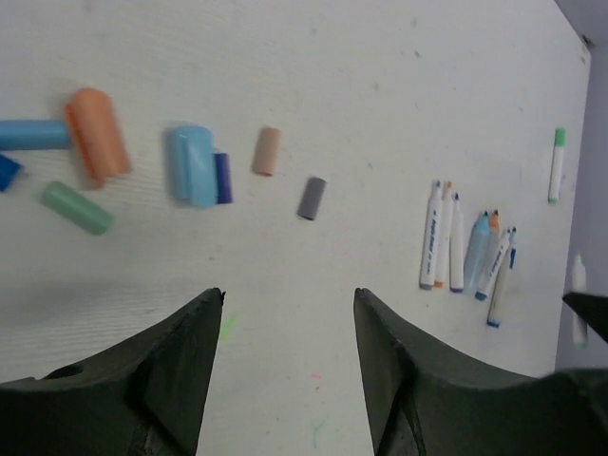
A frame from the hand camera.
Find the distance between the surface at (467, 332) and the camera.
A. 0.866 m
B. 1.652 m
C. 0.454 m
C. 0.454 m
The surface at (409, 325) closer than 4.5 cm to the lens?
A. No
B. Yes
A. No
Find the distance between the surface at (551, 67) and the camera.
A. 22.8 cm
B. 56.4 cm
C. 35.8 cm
B. 56.4 cm
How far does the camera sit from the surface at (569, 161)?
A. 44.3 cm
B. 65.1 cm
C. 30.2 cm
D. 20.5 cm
B. 65.1 cm
